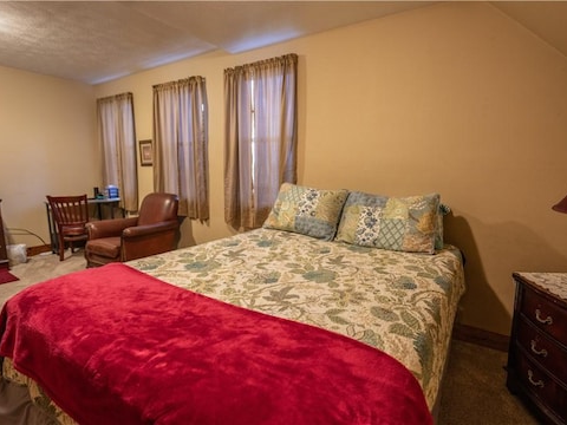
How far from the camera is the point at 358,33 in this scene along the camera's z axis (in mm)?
2449

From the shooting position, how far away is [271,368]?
795 mm

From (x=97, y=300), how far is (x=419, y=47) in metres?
2.56

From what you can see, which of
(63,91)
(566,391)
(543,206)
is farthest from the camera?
(63,91)

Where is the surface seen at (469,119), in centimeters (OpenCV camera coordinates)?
(134, -66, 207)

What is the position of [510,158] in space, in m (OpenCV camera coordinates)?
(1.57, -0.37, 1.96)

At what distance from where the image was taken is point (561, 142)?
181cm

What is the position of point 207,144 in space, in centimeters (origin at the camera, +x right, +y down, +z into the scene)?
(-87, -79, 351)

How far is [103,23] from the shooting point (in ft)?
8.92

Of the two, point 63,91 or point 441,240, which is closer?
point 441,240

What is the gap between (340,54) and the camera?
2.55m

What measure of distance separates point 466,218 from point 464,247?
22 centimetres

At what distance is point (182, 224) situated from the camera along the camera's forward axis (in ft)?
12.9

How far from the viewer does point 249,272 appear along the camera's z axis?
1.60 meters

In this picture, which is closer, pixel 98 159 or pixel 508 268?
pixel 508 268

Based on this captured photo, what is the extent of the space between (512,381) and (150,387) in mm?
1913

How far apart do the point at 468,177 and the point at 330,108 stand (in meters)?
1.28

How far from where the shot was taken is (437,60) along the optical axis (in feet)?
6.99

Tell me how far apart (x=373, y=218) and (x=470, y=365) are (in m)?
1.14

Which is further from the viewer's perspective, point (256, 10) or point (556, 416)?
point (256, 10)

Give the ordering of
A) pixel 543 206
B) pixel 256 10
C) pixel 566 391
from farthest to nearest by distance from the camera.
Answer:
pixel 256 10 > pixel 543 206 > pixel 566 391

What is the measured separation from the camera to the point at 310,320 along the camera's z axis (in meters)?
1.08

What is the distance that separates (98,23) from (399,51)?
2.59 meters
